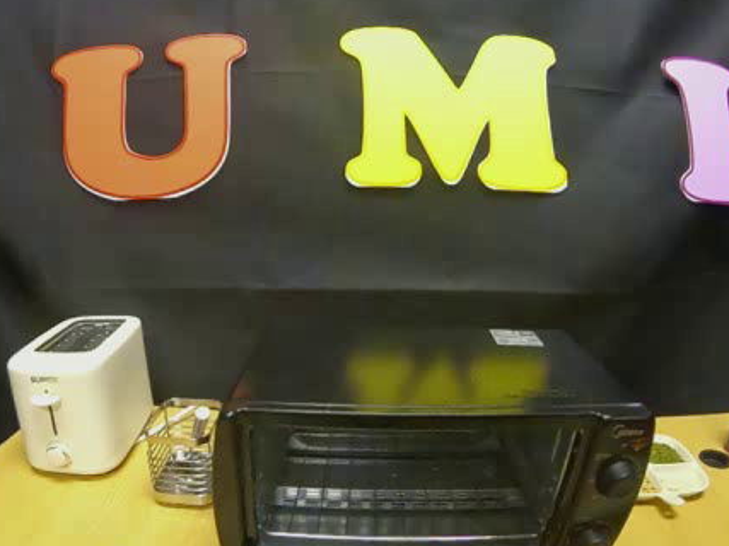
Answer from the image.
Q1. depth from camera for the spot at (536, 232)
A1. around 30.8 in

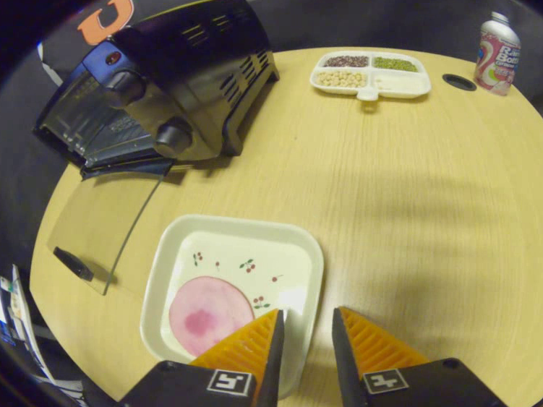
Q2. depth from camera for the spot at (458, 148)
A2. around 6.1 in

